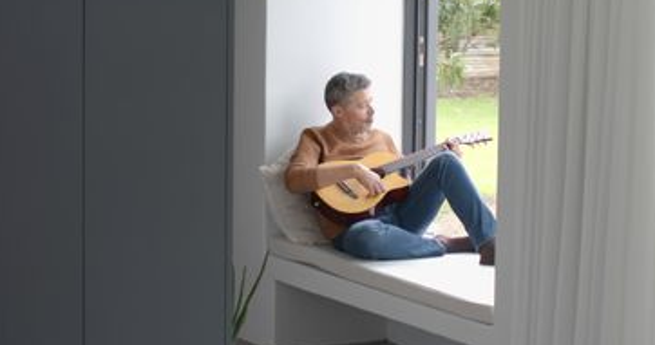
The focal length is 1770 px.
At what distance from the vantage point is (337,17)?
678 cm

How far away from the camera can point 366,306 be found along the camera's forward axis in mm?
6244

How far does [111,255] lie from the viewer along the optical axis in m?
4.47

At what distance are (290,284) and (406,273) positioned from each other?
2.33 feet

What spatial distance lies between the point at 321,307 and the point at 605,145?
7.66 feet

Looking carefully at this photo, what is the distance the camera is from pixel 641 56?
4604 mm

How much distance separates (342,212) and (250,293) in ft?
1.49

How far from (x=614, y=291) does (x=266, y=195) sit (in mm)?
2204

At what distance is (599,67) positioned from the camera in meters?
4.76

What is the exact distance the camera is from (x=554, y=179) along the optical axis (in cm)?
495

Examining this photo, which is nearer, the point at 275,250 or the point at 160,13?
the point at 160,13

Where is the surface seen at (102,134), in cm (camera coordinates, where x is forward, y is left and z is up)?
(442, 56, 9)

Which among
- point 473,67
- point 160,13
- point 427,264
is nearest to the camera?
point 160,13

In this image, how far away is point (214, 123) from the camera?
4.56 metres

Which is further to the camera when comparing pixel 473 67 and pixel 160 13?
pixel 473 67

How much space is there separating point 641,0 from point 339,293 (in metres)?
2.14

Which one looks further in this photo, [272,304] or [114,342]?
[272,304]

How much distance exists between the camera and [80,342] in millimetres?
4460

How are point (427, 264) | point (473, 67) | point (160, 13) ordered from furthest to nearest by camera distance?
point (473, 67)
point (427, 264)
point (160, 13)

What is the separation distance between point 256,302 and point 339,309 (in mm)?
324

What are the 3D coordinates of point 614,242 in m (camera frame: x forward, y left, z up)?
(4.70, -0.76, -0.19)

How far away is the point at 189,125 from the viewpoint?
4.52m

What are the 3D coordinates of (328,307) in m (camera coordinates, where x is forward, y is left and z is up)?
(6.88, 0.00, -0.53)
